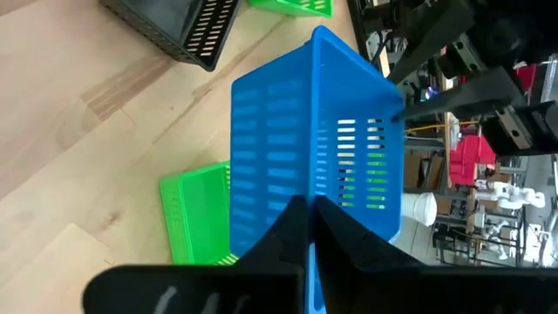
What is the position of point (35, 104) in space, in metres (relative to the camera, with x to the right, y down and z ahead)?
(-0.185, -0.042, 0.211)

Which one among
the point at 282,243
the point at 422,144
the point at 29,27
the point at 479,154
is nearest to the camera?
the point at 282,243

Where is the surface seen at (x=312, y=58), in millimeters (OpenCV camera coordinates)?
(13, -41, 113)

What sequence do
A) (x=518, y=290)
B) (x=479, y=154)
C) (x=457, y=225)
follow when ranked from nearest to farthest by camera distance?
(x=518, y=290) < (x=479, y=154) < (x=457, y=225)

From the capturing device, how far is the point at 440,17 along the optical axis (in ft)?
0.64

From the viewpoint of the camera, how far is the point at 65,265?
234 millimetres

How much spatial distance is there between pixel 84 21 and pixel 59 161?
118mm

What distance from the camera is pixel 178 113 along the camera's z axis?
0.31 m

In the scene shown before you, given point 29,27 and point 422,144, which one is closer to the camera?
point 29,27

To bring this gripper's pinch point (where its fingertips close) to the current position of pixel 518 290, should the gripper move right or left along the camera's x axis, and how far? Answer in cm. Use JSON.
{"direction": "right", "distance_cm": 2.0}

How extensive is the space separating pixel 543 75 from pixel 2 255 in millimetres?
5484

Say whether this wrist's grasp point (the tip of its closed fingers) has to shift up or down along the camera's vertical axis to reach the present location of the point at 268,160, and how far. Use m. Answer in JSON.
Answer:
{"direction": "up", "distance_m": 0.018}

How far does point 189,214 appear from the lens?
0.33m

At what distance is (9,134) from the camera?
0.20m

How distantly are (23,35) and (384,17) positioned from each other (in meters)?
0.64

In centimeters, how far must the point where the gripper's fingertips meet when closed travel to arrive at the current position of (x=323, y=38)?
7.1

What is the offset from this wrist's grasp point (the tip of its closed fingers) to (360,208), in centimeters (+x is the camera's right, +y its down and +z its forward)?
(5.5, 2.2, 12.4)

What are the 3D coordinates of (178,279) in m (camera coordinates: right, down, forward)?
(-0.013, 0.015, 0.035)

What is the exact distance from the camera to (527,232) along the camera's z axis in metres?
3.82

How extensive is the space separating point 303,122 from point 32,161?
0.725 feet

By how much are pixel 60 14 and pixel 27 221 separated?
0.534 ft

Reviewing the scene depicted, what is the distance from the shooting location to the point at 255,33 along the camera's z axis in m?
0.40

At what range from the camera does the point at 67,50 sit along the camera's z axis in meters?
0.23

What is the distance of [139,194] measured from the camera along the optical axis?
0.918ft

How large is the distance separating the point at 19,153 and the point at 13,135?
0.54 inches

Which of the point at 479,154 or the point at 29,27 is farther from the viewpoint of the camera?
the point at 479,154

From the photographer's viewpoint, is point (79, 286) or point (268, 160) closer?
point (268, 160)
